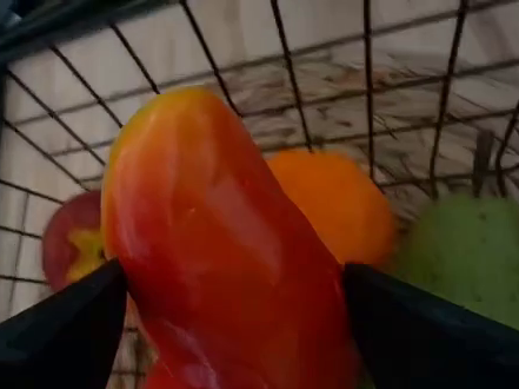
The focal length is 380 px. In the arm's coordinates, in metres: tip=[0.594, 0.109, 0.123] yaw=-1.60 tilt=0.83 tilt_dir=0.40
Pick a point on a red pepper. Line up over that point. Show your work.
Red pepper: pixel (221, 255)
Where the gripper would land: (241, 282)
Offset right in the image: about 0.003 m
Offset up in the image: about 0.003 m
Image right, in the arm's axes = (cos(yaw), sin(yaw)) = (cos(-1.60), sin(-1.60)) = (-0.029, -1.000)
Image up, in the arm's axes = (-sin(yaw), cos(yaw)) = (1.000, -0.029)
Move = offset right * image right + offset up * image up = 0.003 * (-0.029, -1.000) + 0.003 * (1.000, -0.029) = (0.003, -0.003) m
Target = tip + move = (0.594, 0.109) + (0.003, -0.003) = (0.597, 0.106) m
Distance to move = sqrt(0.003^2 + (-0.003)^2) = 0.004 m
Lined up to begin with (within 0.02 m)? 0.004 < 0.02, so yes
